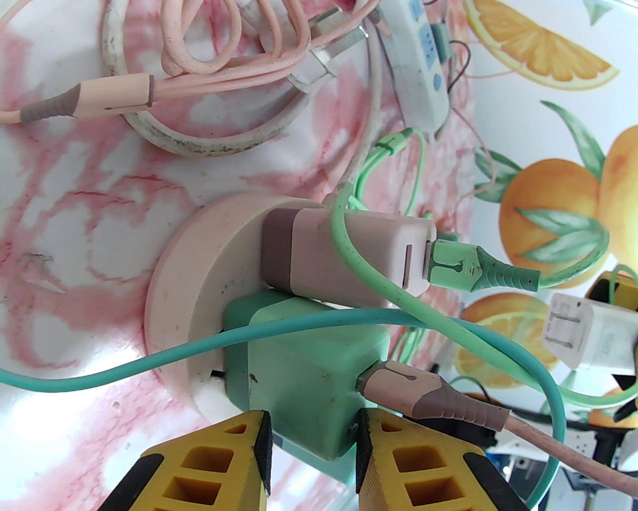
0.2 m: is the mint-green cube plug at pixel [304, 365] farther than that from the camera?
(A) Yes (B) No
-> B
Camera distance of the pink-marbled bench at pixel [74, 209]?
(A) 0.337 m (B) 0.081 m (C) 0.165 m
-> B
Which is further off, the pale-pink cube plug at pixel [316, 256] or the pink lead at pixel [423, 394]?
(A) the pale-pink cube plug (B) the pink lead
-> A
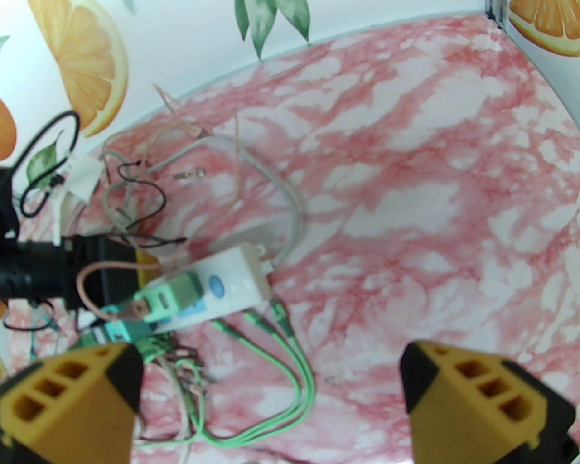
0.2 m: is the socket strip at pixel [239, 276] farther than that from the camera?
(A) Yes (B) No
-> A
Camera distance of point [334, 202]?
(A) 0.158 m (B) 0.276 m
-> B
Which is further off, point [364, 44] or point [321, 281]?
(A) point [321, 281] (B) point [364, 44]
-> B
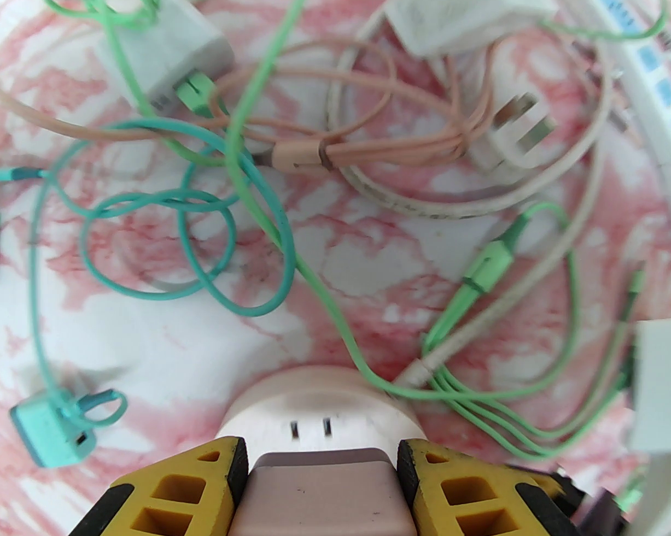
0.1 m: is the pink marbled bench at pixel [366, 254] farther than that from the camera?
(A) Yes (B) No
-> A
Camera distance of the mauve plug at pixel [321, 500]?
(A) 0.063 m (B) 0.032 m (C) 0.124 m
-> A
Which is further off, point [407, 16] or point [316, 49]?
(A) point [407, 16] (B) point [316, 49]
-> B
